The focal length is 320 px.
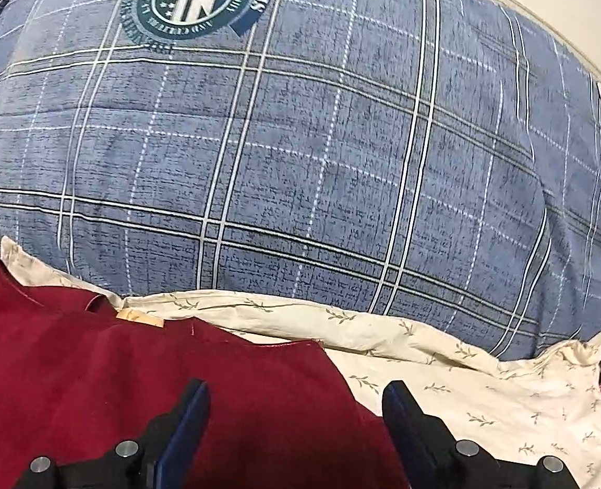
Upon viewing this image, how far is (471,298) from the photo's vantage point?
27.1cm

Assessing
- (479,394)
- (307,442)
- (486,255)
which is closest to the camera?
(307,442)

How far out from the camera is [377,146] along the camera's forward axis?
26.1cm

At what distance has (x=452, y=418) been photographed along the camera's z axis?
0.682 ft

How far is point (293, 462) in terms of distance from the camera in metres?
0.126

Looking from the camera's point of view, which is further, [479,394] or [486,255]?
[486,255]

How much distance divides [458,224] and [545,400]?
0.206 meters

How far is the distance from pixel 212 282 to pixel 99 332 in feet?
0.345

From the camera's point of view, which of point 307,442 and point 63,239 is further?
point 63,239

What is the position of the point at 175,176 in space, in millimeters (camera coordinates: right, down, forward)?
(-103, -59, 250)

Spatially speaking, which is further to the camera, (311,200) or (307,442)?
(311,200)

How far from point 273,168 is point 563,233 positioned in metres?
0.306

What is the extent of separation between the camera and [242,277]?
0.263 m

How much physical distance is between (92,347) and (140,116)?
195mm

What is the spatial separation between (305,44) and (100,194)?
0.726ft

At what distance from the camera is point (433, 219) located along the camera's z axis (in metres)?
0.266

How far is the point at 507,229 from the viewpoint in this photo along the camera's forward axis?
10.46 inches

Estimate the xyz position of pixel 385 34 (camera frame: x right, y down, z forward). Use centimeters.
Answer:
(7.9, -20.0, 24.7)

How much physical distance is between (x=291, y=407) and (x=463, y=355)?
0.667ft

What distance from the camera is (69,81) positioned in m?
0.231

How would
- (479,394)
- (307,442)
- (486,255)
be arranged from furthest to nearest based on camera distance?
(486,255) > (479,394) > (307,442)

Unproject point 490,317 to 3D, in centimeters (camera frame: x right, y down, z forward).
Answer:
(19.0, 6.5, 27.4)

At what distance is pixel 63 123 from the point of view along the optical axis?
23.5 centimetres
